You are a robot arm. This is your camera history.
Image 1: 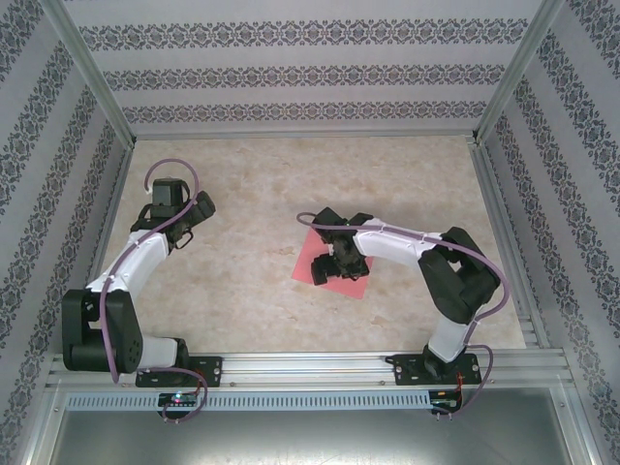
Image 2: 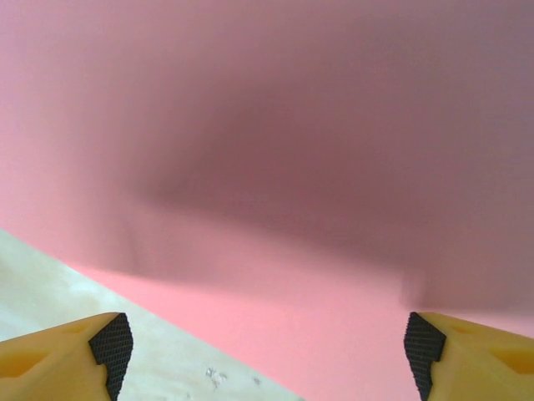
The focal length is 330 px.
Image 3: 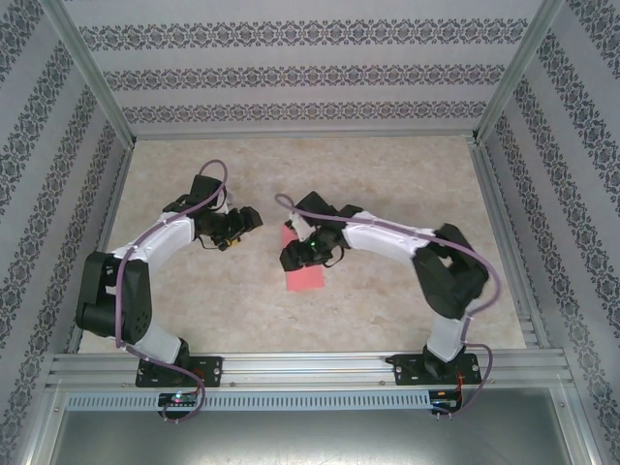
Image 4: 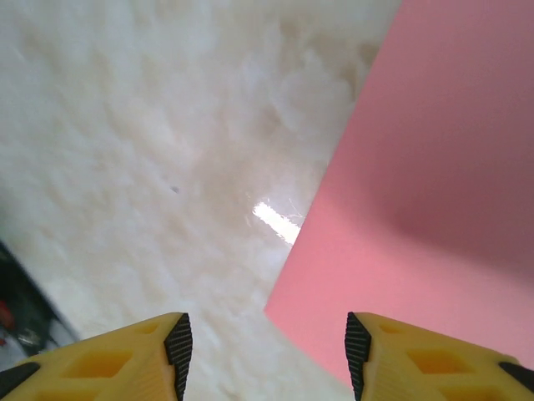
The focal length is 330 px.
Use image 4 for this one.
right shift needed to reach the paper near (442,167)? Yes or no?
yes
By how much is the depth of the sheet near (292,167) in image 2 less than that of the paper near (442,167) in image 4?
30 mm
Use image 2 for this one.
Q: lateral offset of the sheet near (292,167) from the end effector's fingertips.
6 mm to the right
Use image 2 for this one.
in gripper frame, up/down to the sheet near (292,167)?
43 mm up
